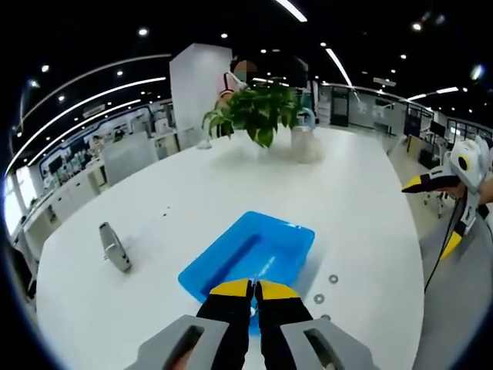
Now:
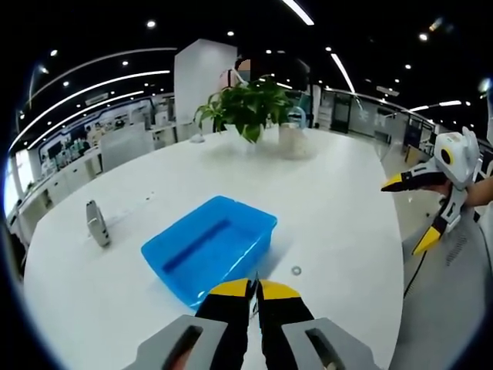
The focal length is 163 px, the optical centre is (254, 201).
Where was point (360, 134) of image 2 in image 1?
[360, 126]
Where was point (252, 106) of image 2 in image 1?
[264, 111]
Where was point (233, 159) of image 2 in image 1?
[247, 166]
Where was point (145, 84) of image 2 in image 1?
[142, 92]
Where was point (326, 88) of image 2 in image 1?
[323, 83]
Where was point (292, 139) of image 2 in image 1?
[305, 142]
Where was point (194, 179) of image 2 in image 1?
[211, 190]
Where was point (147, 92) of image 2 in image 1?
[144, 100]
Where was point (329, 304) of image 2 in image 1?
[365, 306]
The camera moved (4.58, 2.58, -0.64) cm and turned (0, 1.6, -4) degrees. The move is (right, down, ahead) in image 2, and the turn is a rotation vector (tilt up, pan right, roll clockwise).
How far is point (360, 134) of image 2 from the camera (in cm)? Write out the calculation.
Match in image 1: (360, 126)
Lens distortion: too large to triangulate
Depth by eye: about 461.4 cm
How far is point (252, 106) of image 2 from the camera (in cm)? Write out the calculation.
Match in image 1: (264, 111)
Lens distortion: too large to triangulate
Depth by eye: about 47.8 cm
